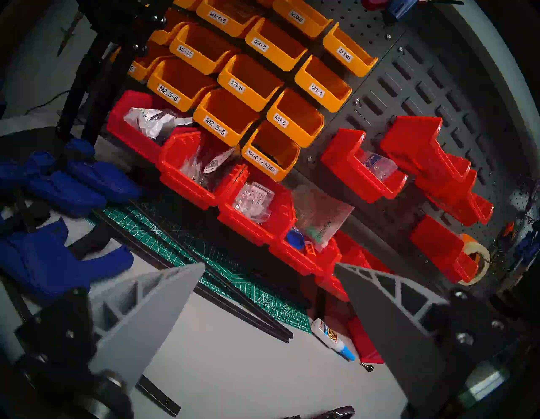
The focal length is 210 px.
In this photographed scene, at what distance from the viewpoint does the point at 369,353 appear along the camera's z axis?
0.39 metres

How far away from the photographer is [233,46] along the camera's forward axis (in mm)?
339

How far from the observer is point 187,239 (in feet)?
1.18

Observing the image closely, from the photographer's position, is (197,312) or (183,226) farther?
(183,226)

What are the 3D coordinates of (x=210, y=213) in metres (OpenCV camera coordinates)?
(-0.136, 0.008, 0.470)

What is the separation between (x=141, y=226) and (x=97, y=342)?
1.003 ft

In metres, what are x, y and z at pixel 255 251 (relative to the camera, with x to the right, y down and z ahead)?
(-0.031, 0.096, 0.474)

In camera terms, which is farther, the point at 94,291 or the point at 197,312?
the point at 197,312

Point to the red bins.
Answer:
(186,178)

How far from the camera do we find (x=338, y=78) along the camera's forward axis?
14.28 inches

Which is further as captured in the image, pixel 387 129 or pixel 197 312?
pixel 387 129

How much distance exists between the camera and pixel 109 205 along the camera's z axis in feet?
0.95

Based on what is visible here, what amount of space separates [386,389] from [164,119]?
0.67 meters

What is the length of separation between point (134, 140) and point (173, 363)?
11.61 inches

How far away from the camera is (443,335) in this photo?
0.162ft

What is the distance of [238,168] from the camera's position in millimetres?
351

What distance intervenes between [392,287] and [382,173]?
29.3 cm

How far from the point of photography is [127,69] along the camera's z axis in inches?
10.40
